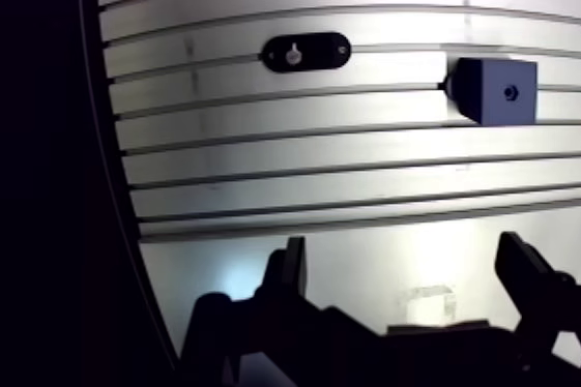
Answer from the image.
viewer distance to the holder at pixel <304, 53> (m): 0.440
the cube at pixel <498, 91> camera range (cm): 40.9
